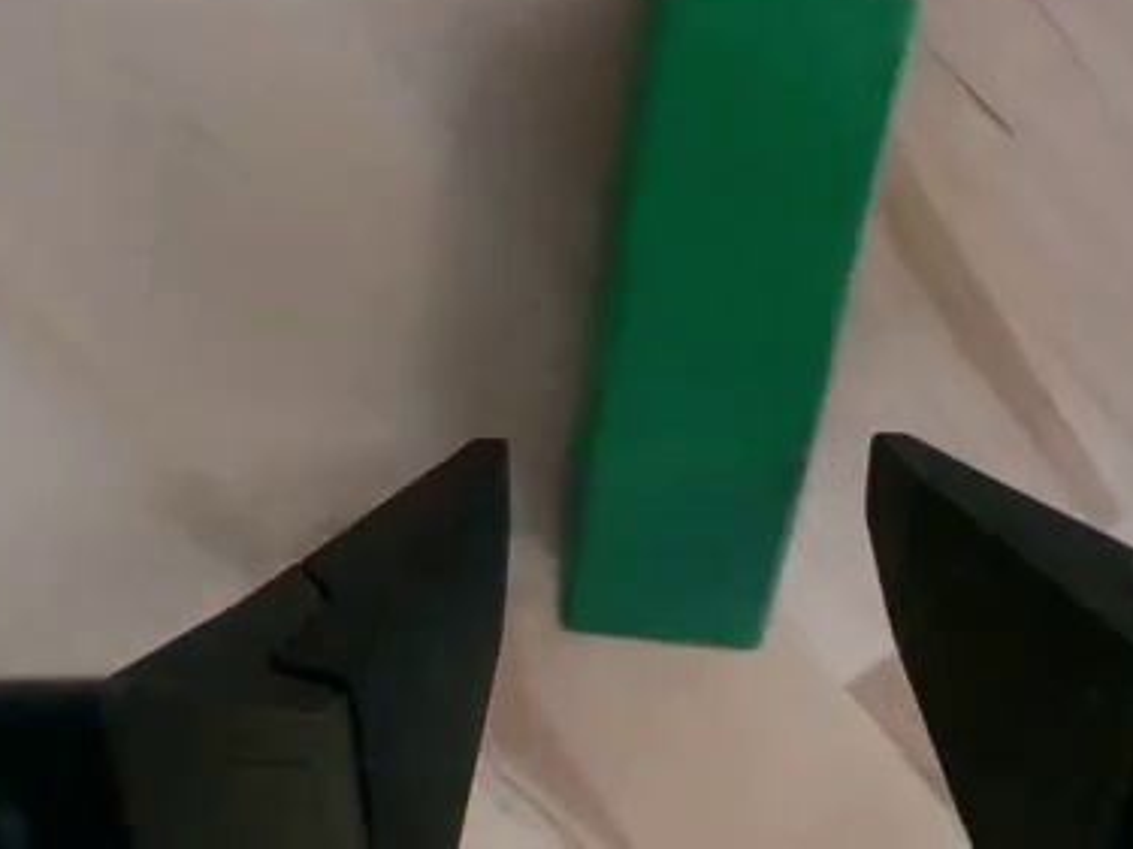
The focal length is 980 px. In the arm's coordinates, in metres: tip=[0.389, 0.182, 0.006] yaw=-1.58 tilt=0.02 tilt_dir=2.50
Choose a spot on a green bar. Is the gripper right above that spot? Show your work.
Green bar: pixel (738, 279)
Going straight down, the gripper lands at: (702, 458)
Gap right in the picture ≈ 0.004 m
Gap up in the picture ≈ 0.021 m
Picture right, in the arm's axes = (cos(yaw), sin(yaw)) = (cos(-1.58), sin(-1.58)) = (-0.009, -1.000)
Picture up, in the arm's axes = (-sin(yaw), cos(yaw)) = (1.000, -0.009)
Move = gap right · picture right + gap up · picture up = 0.004 · (-0.009, -1.000) + 0.021 · (1.000, -0.009) = (0.021, -0.004) m
Goal = tip + move = (0.389, 0.182) + (0.021, -0.004) = (0.410, 0.178) m
Length of the move = √(0.021² + (-0.004)²) = 0.021 m
Lined up (within 0.02 m)? 0.021 ≥ 0.02, so no
